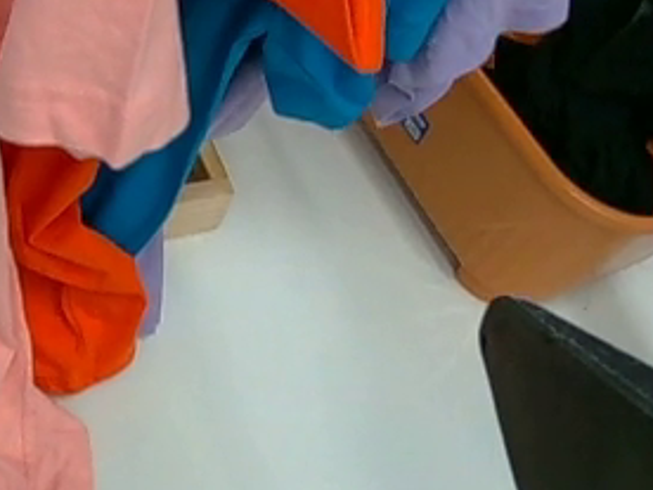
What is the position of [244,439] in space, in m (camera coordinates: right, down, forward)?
(-0.057, 0.133, 0.638)

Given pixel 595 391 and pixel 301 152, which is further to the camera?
pixel 301 152

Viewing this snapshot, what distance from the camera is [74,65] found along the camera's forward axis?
354 mm

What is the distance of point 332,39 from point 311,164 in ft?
1.331

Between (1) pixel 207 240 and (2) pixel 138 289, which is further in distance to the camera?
(1) pixel 207 240

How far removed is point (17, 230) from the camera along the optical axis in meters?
0.516

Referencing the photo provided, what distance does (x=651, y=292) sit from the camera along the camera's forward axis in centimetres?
87.9

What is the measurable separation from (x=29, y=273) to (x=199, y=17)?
0.209m

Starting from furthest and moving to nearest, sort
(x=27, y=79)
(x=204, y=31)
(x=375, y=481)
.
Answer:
(x=375, y=481) > (x=204, y=31) > (x=27, y=79)

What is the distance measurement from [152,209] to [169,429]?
169mm

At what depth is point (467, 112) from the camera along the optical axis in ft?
2.312

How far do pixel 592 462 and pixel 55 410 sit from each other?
0.520 metres

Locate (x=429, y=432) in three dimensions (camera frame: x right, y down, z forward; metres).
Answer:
(0.074, 0.138, 0.701)

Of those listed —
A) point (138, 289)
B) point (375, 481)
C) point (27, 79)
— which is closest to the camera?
point (27, 79)

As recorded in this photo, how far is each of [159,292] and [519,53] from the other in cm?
34.3

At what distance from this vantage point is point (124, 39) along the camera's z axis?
0.350 m

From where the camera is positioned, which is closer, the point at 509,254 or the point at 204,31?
the point at 204,31

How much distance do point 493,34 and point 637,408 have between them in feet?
1.326

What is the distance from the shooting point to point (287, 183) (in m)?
0.777

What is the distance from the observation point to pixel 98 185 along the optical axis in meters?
0.532

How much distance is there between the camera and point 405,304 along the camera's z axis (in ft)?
2.481

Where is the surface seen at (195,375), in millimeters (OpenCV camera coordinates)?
(-93, 91, 650)

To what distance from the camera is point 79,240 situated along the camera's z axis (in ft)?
1.749
